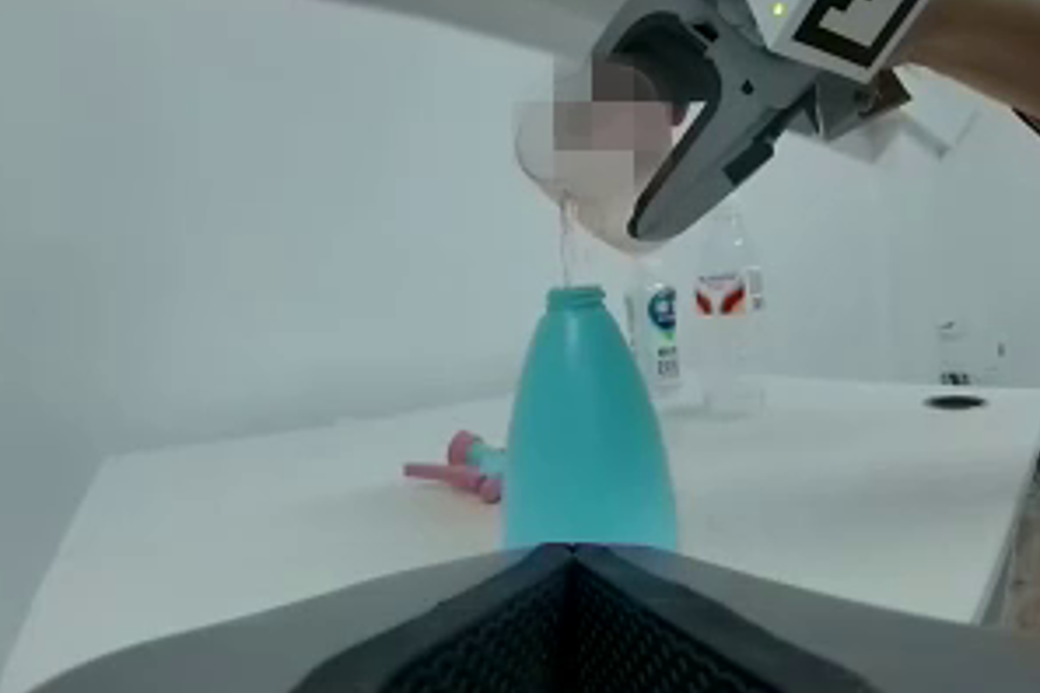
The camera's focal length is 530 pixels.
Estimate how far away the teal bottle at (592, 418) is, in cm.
22.8
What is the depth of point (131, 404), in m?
0.481
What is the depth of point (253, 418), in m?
0.562
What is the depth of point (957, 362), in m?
1.894
